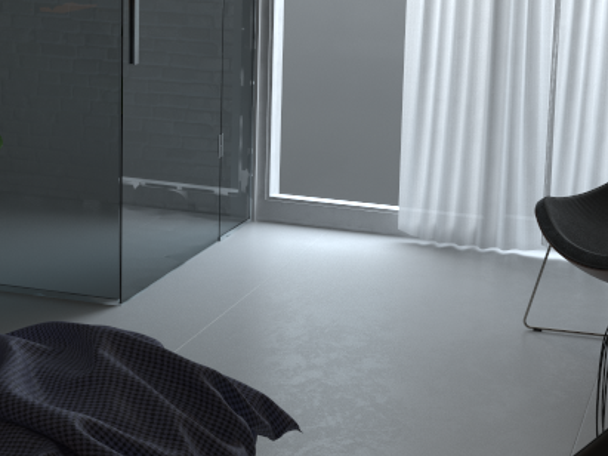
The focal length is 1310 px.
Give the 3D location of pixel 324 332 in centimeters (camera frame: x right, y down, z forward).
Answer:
(7, 34, 439)

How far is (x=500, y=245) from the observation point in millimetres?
5299

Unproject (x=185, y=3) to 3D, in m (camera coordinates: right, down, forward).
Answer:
(-0.43, -0.82, 4.81)

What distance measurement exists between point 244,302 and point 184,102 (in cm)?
80

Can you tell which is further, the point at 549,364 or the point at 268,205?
the point at 268,205

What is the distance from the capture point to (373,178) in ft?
18.2

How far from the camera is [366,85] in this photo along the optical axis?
546 cm

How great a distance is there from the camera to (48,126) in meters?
4.56

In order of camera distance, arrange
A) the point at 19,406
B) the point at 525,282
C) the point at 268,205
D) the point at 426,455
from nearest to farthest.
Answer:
the point at 19,406
the point at 426,455
the point at 525,282
the point at 268,205

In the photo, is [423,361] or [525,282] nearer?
[423,361]

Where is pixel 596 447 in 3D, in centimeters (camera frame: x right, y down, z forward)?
(58, 43, 258)

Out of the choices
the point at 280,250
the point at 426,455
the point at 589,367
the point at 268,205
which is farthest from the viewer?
the point at 268,205

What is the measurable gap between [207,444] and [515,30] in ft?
10.1

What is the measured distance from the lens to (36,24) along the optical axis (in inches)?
176

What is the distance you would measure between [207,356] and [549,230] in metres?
1.15

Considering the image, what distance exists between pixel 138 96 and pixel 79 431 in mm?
2502

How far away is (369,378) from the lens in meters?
4.01

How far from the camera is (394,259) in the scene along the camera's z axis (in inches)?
204

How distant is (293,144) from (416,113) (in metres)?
0.62

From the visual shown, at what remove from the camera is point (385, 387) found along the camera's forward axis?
3.95 m

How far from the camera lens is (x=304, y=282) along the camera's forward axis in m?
4.91

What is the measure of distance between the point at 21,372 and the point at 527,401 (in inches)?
73.7

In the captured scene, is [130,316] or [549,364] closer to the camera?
[549,364]
